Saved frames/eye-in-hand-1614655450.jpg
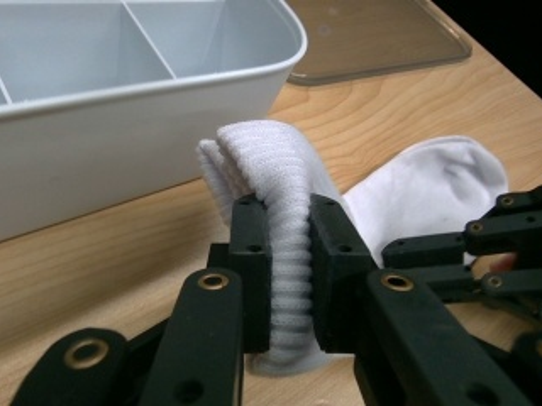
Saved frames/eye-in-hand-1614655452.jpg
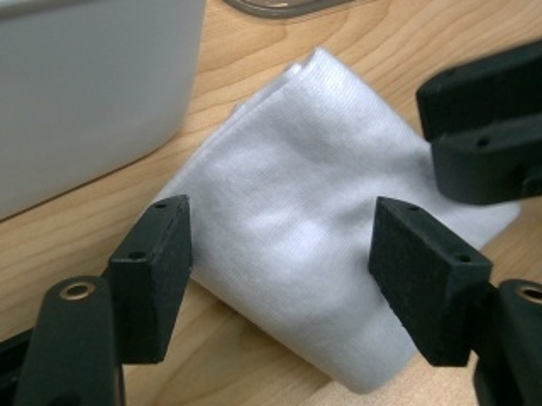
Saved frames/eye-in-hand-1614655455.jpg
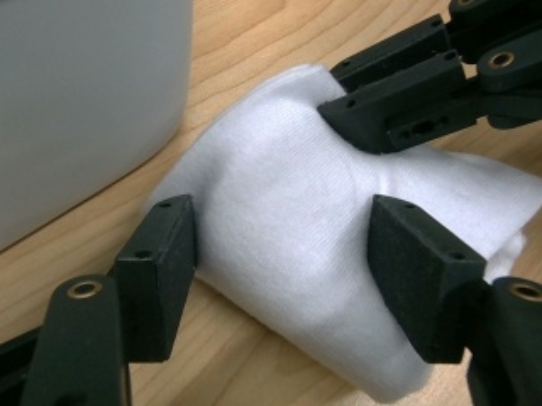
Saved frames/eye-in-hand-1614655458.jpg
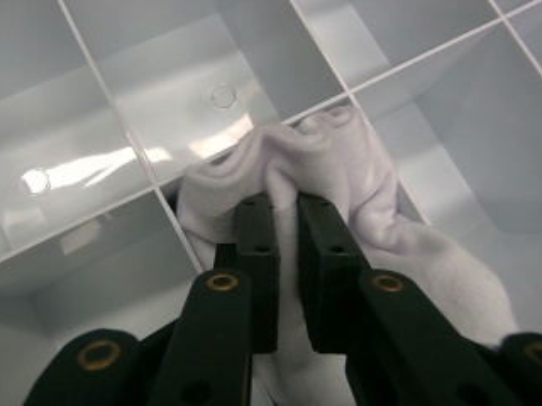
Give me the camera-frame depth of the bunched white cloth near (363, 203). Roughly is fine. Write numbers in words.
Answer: Fourteen centimetres
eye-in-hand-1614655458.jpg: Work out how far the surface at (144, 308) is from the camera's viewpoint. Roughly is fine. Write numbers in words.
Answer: Twenty centimetres
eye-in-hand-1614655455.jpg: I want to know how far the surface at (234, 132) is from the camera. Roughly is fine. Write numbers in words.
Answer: Fourteen centimetres
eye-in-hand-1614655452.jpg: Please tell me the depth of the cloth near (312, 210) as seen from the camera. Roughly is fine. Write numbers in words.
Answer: Fifteen centimetres
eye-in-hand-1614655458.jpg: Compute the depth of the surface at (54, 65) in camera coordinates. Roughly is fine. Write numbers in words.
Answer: Twenty-two centimetres
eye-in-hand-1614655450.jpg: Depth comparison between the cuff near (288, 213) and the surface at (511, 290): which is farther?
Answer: The surface at (511, 290)
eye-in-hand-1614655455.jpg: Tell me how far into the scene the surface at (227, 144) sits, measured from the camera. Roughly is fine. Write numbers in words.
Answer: Fourteen centimetres
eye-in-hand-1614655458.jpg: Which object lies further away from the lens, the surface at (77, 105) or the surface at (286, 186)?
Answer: The surface at (77, 105)
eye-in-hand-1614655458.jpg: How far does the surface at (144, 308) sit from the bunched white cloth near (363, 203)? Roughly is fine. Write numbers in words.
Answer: Thirteen centimetres
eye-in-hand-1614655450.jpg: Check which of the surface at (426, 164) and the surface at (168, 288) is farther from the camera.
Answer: The surface at (426, 164)
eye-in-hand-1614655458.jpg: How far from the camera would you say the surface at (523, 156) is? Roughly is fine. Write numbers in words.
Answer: Twenty-two centimetres
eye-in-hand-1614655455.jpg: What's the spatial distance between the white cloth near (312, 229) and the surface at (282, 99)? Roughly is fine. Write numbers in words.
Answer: Six centimetres
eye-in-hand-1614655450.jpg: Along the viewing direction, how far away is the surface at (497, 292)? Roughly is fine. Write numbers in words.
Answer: Twenty-three centimetres
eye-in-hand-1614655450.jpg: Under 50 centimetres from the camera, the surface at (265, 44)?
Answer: Yep
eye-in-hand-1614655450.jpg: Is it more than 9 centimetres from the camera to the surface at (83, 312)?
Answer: Yep
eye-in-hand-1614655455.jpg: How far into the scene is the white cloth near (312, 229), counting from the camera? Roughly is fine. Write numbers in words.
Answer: Thirteen centimetres
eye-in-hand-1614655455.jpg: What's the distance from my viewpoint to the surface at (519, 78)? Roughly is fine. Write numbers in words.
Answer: Fourteen centimetres
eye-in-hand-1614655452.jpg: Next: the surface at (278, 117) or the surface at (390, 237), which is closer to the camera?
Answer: The surface at (390, 237)
